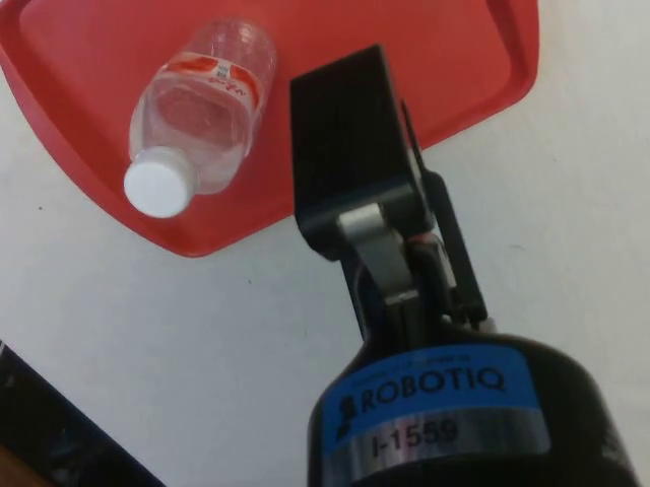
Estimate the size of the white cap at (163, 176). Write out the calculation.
Actual size: about 3.5 cm
Edge pixels: (145, 213), (177, 149)
Size in the image = sqrt((177 - 145)^2 + (213 - 149)^2) = 72 px
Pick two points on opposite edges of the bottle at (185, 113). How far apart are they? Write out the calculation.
Actual size: about 6.6 cm
Edge pixels: (140, 98), (254, 138)
Size in the image = sqrt((254 - 140)^2 + (138 - 98)^2) = 121 px
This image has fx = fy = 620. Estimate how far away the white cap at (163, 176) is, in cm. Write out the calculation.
Depth = focal length * actual size / size in the image = 620 * 3.5 / 72 = 30.1 cm
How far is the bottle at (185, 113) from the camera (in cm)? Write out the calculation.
Depth = focal length * actual size / size in the image = 620 * 6.6 / 121 = 33.8 cm
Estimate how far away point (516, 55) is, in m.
0.466
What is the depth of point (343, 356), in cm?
66.1
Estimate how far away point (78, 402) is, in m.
0.726
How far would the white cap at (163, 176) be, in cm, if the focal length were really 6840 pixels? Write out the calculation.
Depth = focal length * actual size / size in the image = 6840 * 3.5 / 72 = 332.5 cm
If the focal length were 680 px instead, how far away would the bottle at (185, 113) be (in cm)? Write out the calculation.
Depth = focal length * actual size / size in the image = 680 * 6.6 / 121 = 37.1 cm
